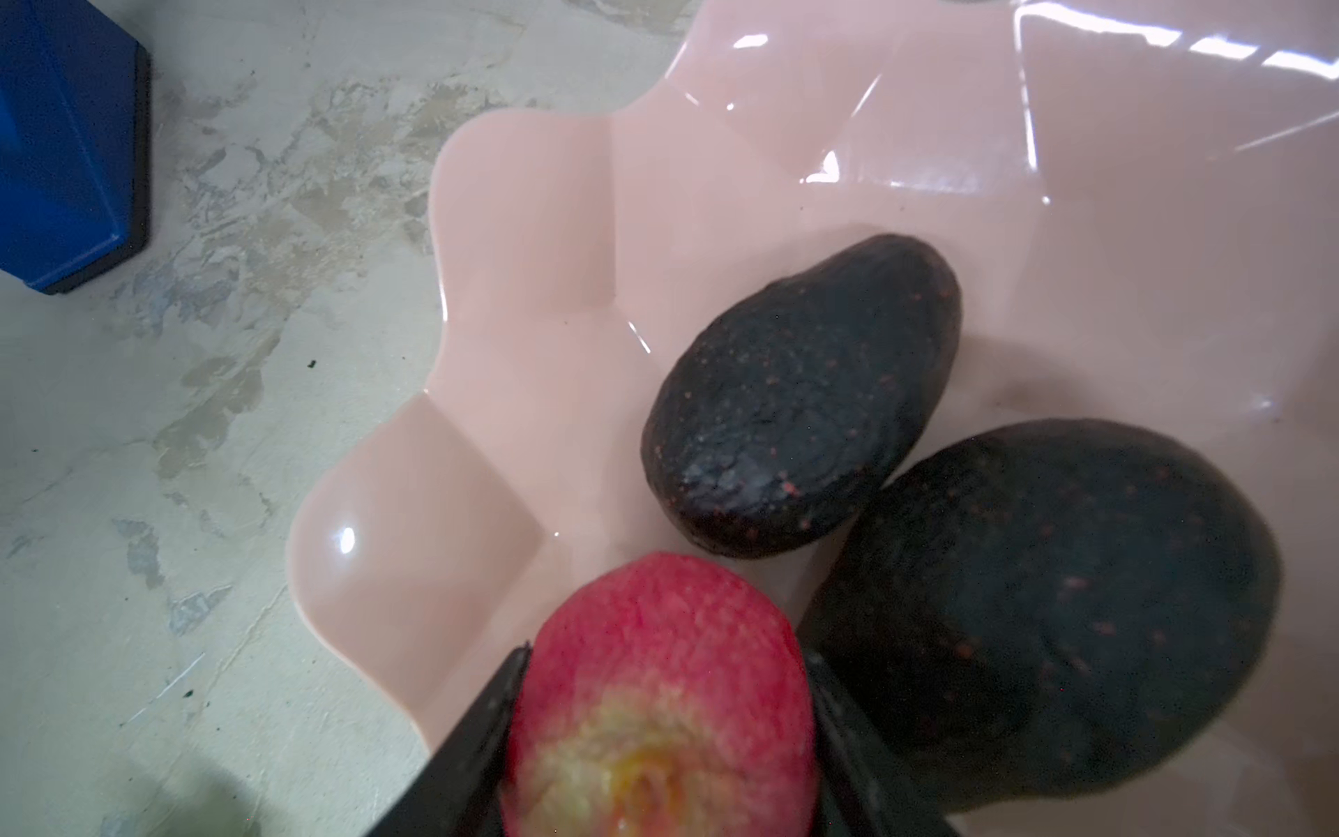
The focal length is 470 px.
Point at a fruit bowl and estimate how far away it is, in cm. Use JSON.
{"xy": [1104, 146], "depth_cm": 12.3}
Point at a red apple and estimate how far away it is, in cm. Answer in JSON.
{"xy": [662, 722], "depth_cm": 6.6}
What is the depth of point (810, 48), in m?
0.14
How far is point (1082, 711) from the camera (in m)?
0.07
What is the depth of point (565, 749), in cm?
6.6
